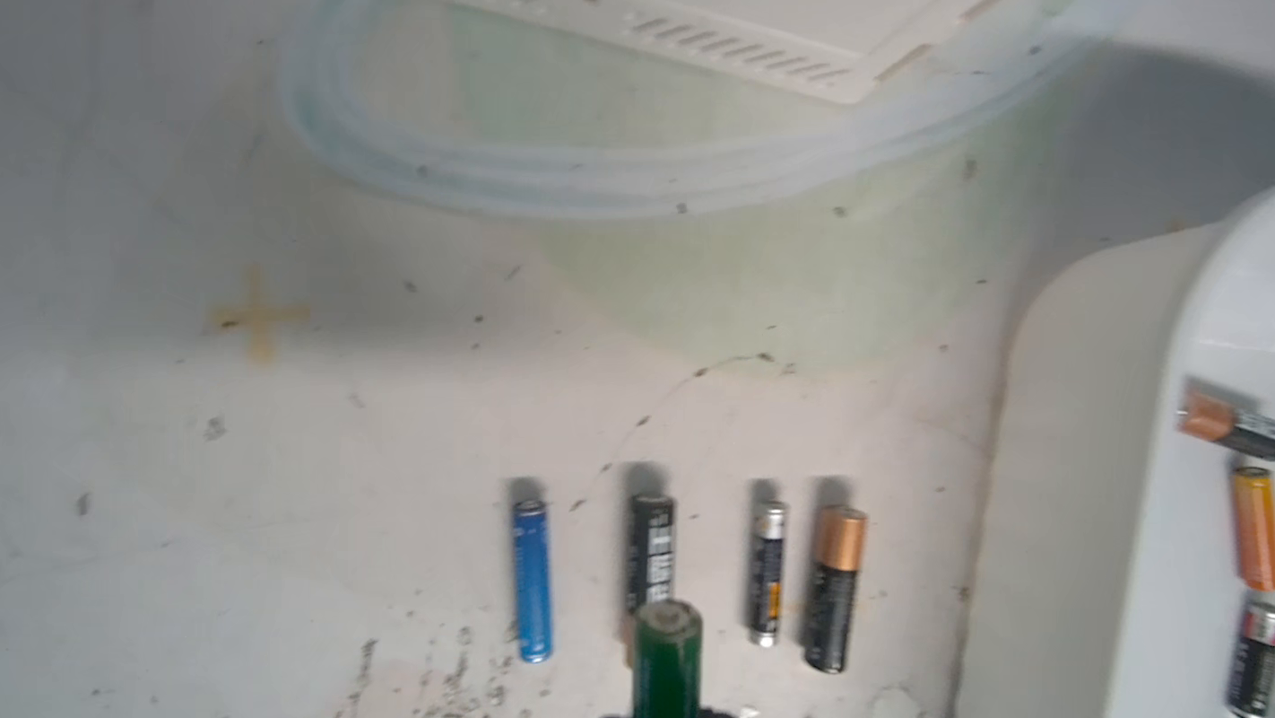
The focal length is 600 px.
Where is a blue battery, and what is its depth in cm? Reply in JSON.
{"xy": [531, 512], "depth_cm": 17.6}
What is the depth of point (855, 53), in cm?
15.4
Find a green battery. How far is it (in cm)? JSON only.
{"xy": [668, 621], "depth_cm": 8.5}
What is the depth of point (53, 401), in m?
0.15
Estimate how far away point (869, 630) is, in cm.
20.9
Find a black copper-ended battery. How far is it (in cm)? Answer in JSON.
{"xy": [841, 531], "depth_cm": 19.0}
